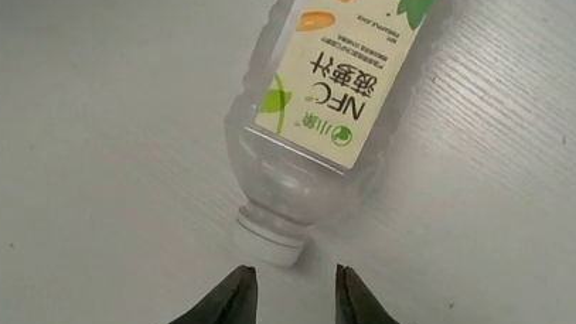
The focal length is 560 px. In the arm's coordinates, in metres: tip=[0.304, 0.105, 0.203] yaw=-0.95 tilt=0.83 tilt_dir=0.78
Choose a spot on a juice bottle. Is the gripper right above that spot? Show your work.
Juice bottle: pixel (360, 53)
Spot straight below the gripper: (362, 222)
Offset right in the picture ≈ 0.006 m
Offset up in the picture ≈ 0.083 m
Picture right, in the arm's axes = (cos(yaw), sin(yaw)) = (cos(-0.95), sin(-0.95)) = (0.582, -0.813)
Picture up, in the arm's axes = (-sin(yaw), cos(yaw)) = (0.813, 0.582)
Move = offset right × picture right + offset up × picture up = 0.006 × (0.582, -0.813) + 0.083 × (0.813, 0.582) = (0.071, 0.043) m
Target = tip + move = (0.304, 0.105) + (0.071, 0.043) = (0.375, 0.148) m
Distance to move = √(0.071² + 0.043²) = 0.083 m
Lined up (within 0.02 m)? 0.083 ≥ 0.02, so no
